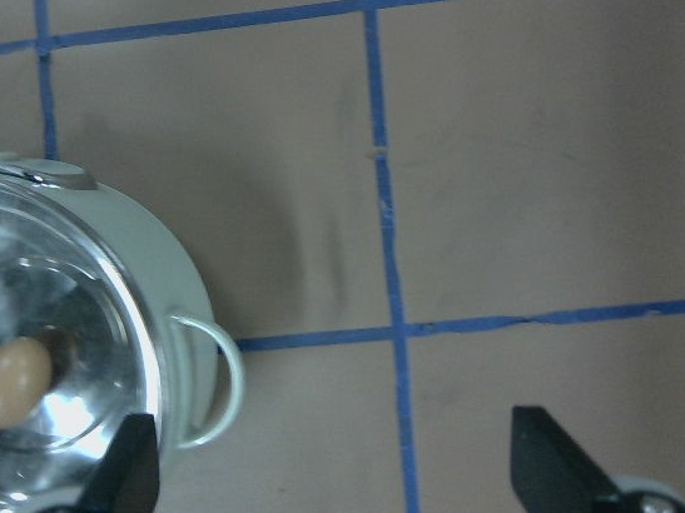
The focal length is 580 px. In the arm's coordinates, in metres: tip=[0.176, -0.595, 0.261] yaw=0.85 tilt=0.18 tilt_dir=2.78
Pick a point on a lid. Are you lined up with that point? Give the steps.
Lid: at (4, 290)
Going straight down, the gripper lands at: (328, 311)
Offset right in the image ≈ -0.218 m
Offset up in the image ≈ 0.022 m
Image right, in the arm's axes = (cos(yaw), sin(yaw)) = (cos(0.85), sin(0.85)) = (0.660, 0.751)
Image up, in the arm's axes = (-sin(yaw), cos(yaw)) = (-0.751, 0.660)
Move = offset right × image right + offset up × image up = -0.218 × (0.660, 0.751) + 0.022 × (-0.751, 0.660) = (-0.160, -0.149) m
Goal = tip + move = (0.176, -0.595) + (-0.160, -0.149) = (0.016, -0.744) m
Distance to move = √((-0.160)² + (-0.149)²) = 0.219 m
Lined up (within 0.02 m)? 0.219 ≥ 0.02, so no
